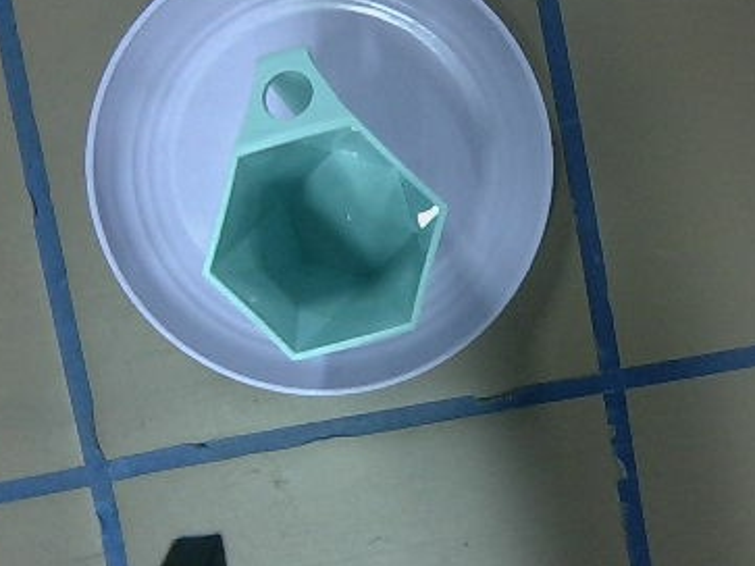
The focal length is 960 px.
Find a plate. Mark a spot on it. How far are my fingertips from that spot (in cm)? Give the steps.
Where the fingertips would meet: pixel (515, 551), depth ≈ 16.0 cm
Plate: pixel (408, 46), depth ≈ 42.8 cm
Forward = object depth − fingertip depth = 42.8 − 16.0 = 26.8 cm
Right of the fingertips ≈ -2.6 cm
Down from the fingertips ≈ -12.8 cm
Total distance = √(forward² + right² + down²) = √(26.8² + (-2.6)² + (-12.8)²) = 29.8 cm
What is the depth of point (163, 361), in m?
0.445
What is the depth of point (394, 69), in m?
0.430
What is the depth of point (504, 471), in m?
0.449
